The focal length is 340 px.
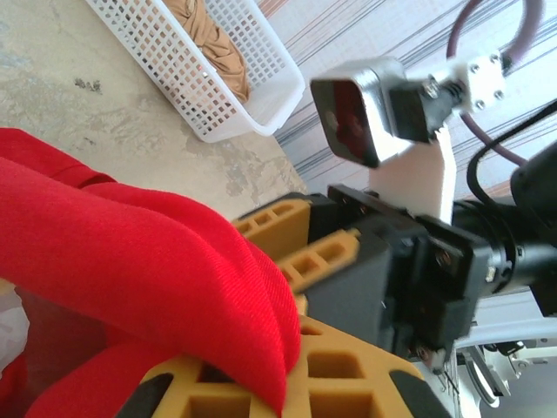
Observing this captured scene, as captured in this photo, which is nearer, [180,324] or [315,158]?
[180,324]

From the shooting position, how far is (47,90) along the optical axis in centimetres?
33.4

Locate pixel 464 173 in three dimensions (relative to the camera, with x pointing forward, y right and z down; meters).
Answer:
(0.637, 0.358, -0.062)

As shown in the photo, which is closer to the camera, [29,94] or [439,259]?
[439,259]

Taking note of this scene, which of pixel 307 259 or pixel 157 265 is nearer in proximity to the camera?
pixel 157 265

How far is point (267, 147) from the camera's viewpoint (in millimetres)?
630

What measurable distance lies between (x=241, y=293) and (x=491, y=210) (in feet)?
0.565

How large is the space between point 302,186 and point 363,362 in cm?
61.7

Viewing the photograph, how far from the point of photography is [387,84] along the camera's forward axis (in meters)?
0.133

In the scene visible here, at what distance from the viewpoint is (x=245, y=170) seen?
21.58 inches

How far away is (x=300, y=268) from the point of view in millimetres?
125

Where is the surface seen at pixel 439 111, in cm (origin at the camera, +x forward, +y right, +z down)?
(13.3, 6.5, -3.8)

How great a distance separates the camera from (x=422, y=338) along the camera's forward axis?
0.468 ft

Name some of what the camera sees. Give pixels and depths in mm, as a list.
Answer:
- white basket (201, 104): 433 mm
- red inside-out t-shirt (131, 236): 70 mm
- table (52, 97): 336 mm
- tan garment (210, 44): 511 mm

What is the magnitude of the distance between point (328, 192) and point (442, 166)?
0.209 feet

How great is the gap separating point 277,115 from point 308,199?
0.316 m

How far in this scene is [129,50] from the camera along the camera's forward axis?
1.415ft

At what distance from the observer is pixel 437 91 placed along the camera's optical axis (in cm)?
13.1
